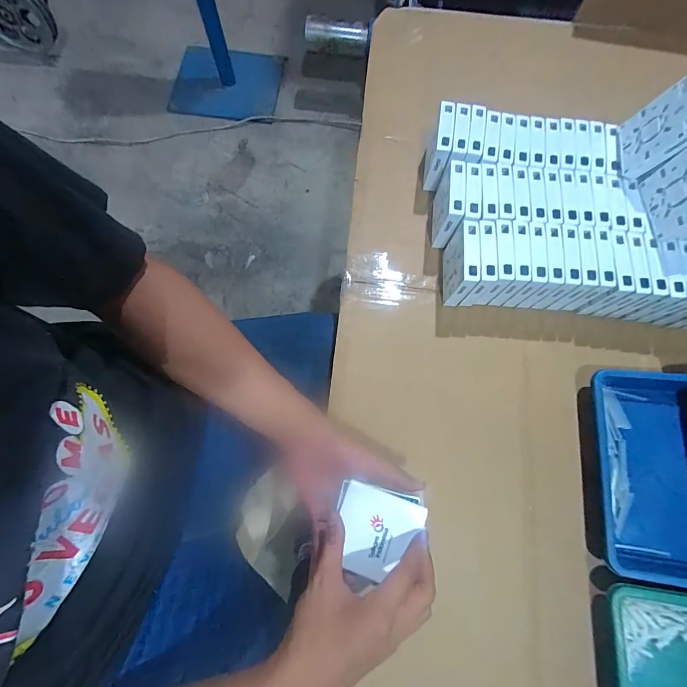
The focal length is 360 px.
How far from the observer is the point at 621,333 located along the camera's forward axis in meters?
0.521

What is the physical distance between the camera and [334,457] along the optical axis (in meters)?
0.405

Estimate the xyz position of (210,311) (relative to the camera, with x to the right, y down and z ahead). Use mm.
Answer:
(-144, -35, 388)

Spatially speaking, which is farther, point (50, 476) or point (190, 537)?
point (190, 537)

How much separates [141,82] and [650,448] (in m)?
2.169

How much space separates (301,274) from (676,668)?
126.9 cm

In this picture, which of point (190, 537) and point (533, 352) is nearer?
point (190, 537)

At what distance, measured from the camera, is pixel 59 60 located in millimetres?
1670

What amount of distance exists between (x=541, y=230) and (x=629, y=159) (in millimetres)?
156

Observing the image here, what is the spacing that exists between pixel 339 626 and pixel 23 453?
26.1cm

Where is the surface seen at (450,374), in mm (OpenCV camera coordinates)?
(148, 42, 496)

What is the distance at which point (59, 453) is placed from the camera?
0.231 m

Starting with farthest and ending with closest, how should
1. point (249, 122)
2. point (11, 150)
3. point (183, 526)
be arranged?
point (249, 122) > point (183, 526) > point (11, 150)

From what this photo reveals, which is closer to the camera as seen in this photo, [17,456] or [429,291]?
[17,456]

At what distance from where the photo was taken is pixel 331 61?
4.923ft

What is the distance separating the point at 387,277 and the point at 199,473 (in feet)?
1.190

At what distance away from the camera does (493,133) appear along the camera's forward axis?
507mm

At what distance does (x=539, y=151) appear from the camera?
49.8cm

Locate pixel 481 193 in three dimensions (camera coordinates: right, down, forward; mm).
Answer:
(184, -199, 479)

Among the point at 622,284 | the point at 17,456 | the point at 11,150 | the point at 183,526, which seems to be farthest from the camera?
the point at 622,284

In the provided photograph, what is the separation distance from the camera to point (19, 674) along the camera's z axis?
0.256 meters

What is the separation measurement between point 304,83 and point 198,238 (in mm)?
871

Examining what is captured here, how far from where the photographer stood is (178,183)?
1.459m
